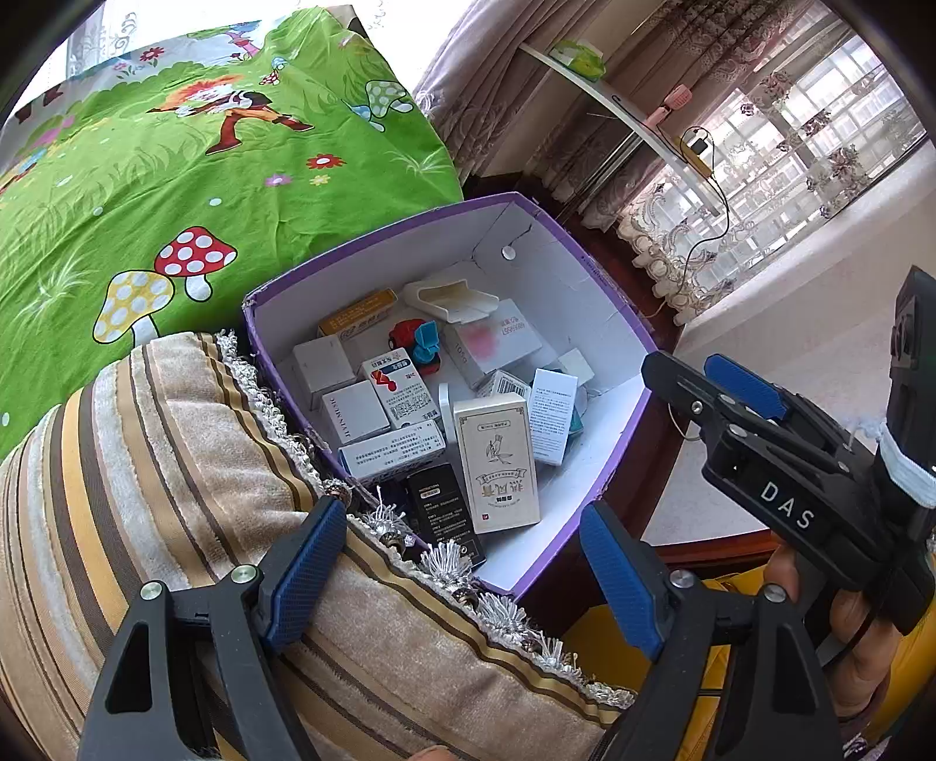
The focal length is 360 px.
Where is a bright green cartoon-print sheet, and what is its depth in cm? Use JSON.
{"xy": [216, 154], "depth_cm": 20.8}
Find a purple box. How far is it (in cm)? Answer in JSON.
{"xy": [560, 289], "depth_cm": 38.0}
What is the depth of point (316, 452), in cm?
17.1
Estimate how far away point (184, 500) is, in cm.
7.9
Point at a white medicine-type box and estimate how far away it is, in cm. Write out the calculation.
Position in the image: (492, 426)
Edge pixels: (463, 468), (532, 457)
Size in the image = √((532 - 463)² + (468 - 457)²) = 70 px
Actual size ≈ 5.0 cm
Distance = focal length × actual size / size in the image = 360 × 5.0 / 70 = 25.7 cm
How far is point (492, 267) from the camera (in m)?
0.416
